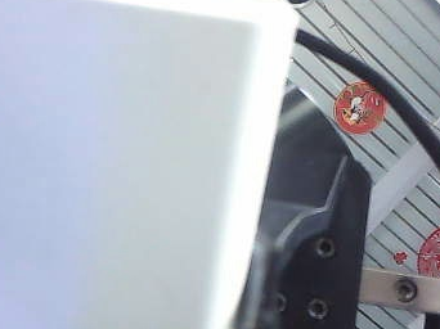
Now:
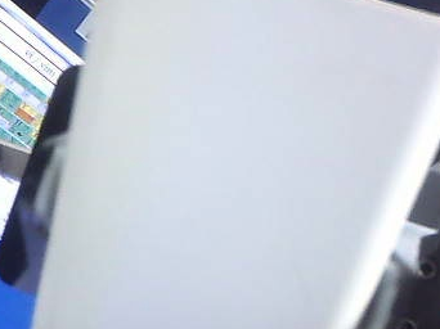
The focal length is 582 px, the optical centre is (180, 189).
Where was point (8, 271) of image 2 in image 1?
moved
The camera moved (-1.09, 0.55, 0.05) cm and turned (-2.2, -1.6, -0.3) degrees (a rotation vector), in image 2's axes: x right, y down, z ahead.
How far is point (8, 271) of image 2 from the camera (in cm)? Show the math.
Match in image 1: it moved, so can't triangulate
Estimated depth ~ 16.5 cm
